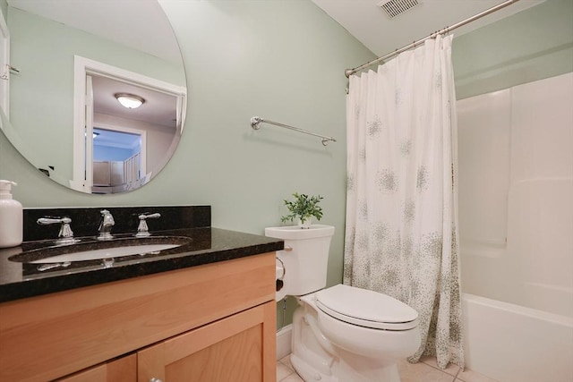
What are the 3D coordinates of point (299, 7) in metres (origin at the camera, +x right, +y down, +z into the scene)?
(0.08, -1.19, 1.67)

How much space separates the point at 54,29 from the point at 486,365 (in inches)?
94.8

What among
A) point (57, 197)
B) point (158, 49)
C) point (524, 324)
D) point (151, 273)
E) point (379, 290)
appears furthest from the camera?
point (379, 290)

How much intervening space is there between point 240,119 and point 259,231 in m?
0.60

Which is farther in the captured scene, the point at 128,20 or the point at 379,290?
the point at 379,290

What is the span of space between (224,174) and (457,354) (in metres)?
1.63

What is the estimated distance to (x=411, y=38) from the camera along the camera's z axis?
2127mm

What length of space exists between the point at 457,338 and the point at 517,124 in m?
1.52

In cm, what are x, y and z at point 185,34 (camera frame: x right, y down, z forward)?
(-44, -69, 113)

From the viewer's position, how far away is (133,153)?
100cm

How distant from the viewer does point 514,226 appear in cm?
184

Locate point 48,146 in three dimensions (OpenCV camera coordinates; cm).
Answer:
(-77, -14, 83)

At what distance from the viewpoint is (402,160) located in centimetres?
167

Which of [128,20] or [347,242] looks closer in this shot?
[128,20]

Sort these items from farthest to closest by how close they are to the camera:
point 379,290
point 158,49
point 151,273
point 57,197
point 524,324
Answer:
point 379,290
point 524,324
point 158,49
point 57,197
point 151,273

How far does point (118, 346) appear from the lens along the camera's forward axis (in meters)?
0.50

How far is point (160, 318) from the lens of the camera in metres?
0.55

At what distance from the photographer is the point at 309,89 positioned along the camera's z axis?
174cm

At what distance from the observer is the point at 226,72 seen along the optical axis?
4.18 feet

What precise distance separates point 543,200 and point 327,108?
5.18ft

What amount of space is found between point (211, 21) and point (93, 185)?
91 cm

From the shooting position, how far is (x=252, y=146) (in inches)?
54.3

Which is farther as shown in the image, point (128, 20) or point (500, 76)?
point (500, 76)
